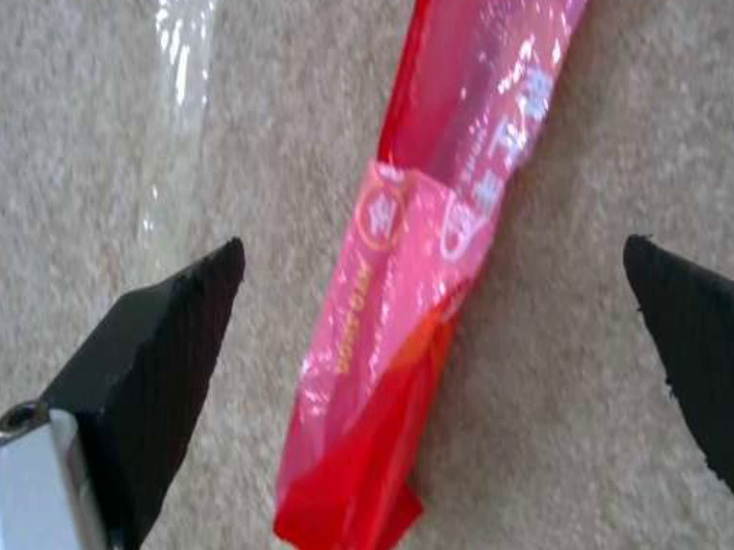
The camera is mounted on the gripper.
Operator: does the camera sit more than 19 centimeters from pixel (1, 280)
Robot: yes
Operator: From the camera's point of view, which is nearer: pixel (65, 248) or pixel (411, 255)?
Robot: Checking pixel (65, 248) against pixel (411, 255), the one with less depth is pixel (411, 255).
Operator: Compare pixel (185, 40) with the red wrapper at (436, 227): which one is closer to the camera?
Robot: Between pixel (185, 40) and the red wrapper at (436, 227), the one closer to the camera is the red wrapper at (436, 227).
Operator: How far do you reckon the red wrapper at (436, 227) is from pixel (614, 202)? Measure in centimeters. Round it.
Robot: Measured point to point, the red wrapper at (436, 227) and pixel (614, 202) are 6 centimeters apart.
